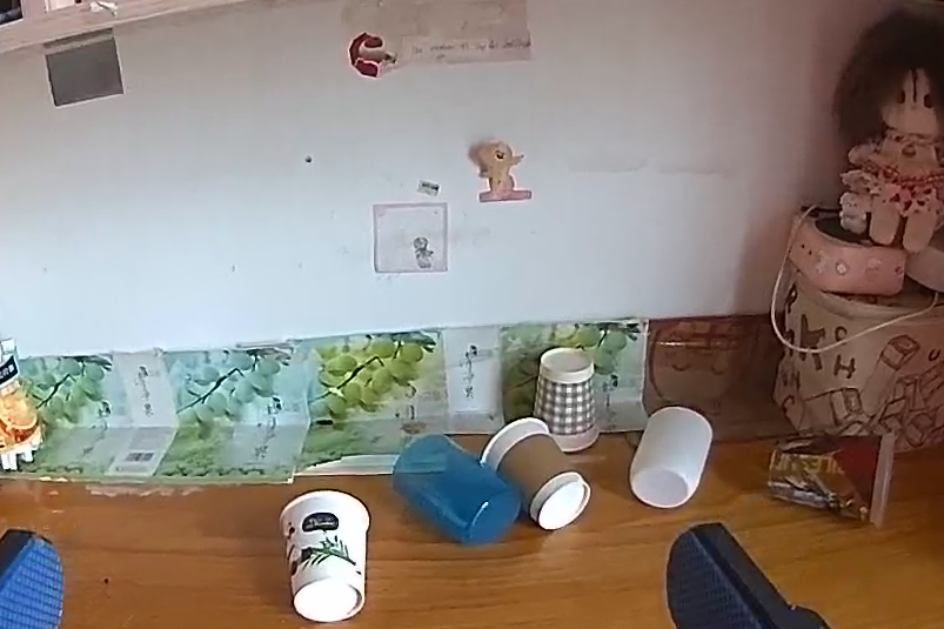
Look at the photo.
<question>Suppose someone rolled the blue cup at (444, 481) directly at the plain white cup at (665, 470). Would it head toward the left or right of the photo?</question>
<answer>right</answer>
<question>Does nudging the blue cup at (444, 481) on its left side, as the camera sees it, move it farther or closer, relative to the plain white cup at (665, 470)?</question>
<answer>closer</answer>
